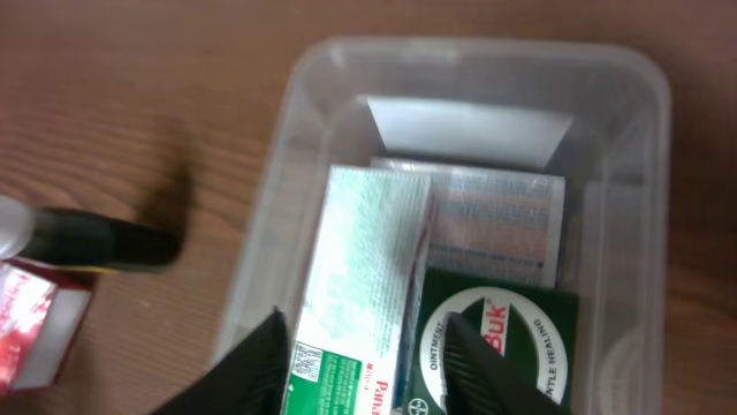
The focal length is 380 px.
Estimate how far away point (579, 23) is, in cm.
23.3
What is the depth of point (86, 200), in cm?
29.7
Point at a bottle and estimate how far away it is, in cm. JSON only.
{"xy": [73, 240], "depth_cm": 19.6}
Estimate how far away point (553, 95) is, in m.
0.138
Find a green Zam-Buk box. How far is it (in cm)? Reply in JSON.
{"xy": [523, 316], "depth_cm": 15.0}
